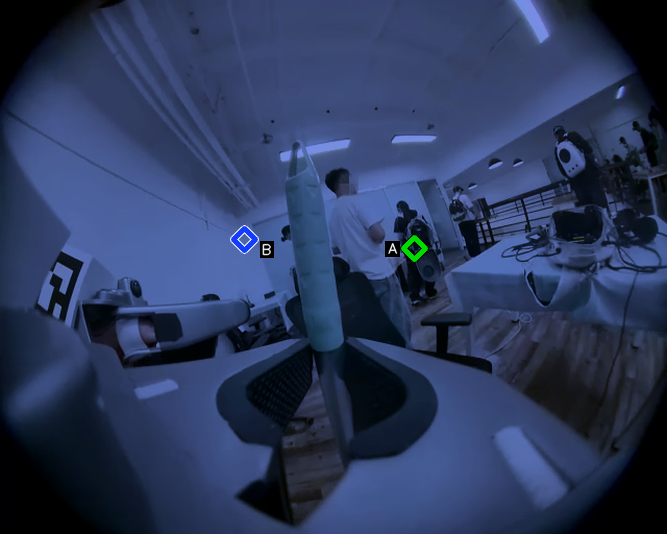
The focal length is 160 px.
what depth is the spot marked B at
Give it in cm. Approx. 311 cm
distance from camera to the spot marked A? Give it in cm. Approx. 192 cm
